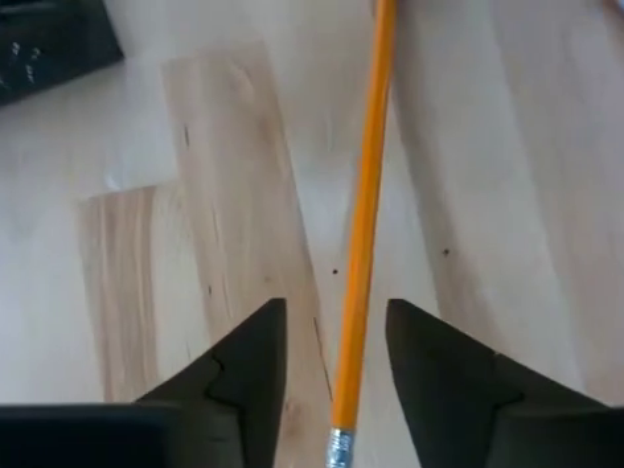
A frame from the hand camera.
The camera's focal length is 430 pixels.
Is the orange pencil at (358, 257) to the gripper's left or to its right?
Right.
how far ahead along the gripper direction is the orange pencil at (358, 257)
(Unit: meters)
0.05 m.
